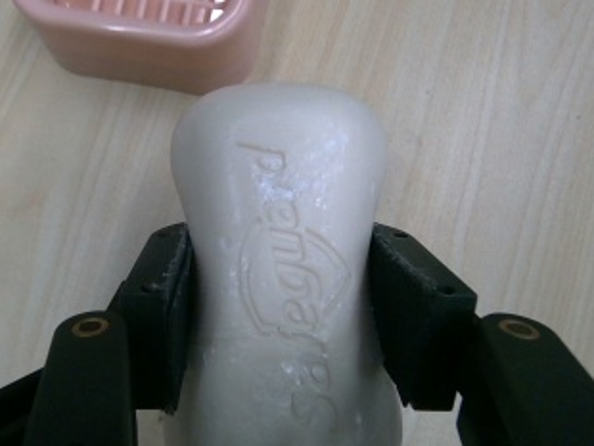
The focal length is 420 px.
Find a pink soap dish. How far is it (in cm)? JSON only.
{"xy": [177, 44], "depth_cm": 13.6}
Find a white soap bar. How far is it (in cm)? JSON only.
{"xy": [278, 146], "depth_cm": 7.4}
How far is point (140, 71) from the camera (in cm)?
15.5
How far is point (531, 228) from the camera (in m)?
0.156
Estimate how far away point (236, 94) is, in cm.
8.0
